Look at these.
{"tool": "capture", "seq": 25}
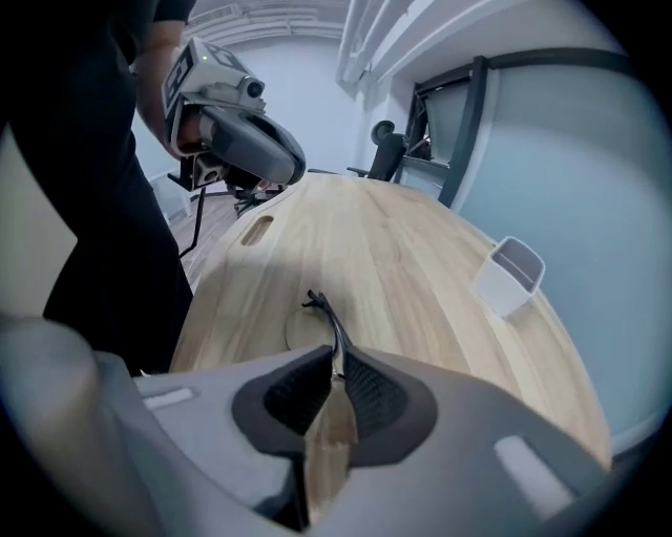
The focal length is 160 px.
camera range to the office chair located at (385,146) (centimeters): 81.1
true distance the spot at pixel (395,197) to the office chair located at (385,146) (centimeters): 50.0
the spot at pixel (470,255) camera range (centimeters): 31.0
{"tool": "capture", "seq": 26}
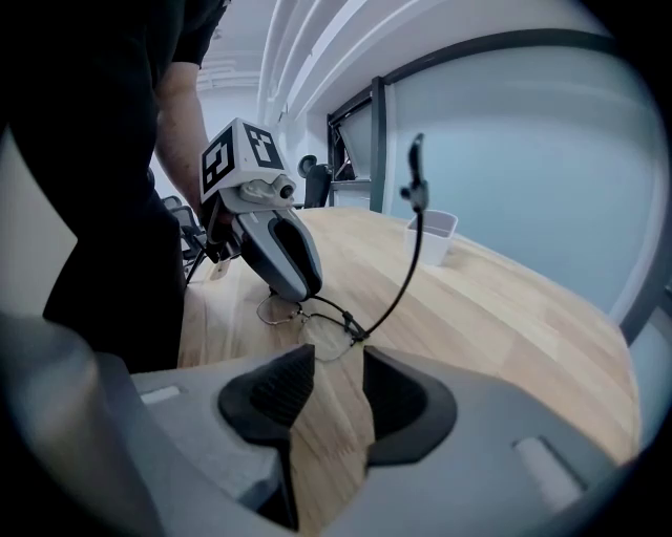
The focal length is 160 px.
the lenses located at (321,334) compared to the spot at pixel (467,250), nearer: lenses located at (321,334)
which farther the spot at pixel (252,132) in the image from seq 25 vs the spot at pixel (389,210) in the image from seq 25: spot at pixel (389,210) in the image from seq 25
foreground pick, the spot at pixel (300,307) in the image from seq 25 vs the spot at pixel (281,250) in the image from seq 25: spot at pixel (300,307) in the image from seq 25
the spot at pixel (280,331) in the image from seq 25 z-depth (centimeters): 14.3
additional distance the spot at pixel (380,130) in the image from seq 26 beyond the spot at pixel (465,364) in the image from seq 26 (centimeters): 89.6
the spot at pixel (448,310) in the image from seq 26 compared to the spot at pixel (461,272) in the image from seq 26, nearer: spot at pixel (448,310) in the image from seq 26
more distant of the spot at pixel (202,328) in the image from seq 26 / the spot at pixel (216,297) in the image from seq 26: spot at pixel (216,297) in the image from seq 26
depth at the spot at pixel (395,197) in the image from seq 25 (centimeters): 60.1
